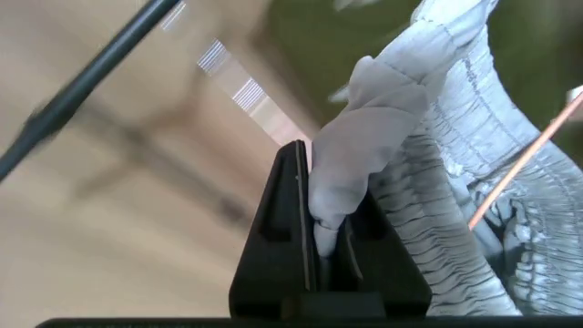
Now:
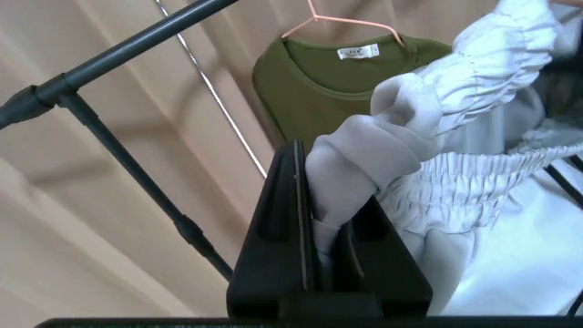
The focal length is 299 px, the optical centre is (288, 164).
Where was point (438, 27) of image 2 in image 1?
out of view
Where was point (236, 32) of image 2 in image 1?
out of view
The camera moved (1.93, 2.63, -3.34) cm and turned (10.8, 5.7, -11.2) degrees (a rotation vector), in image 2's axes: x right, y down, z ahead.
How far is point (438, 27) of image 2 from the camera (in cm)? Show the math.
Match in image 1: out of view, so can't triangulate
Depth ~ 66.0 cm
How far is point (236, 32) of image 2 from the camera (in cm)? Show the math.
Match in image 1: out of view, so can't triangulate
Depth ~ 55.3 cm
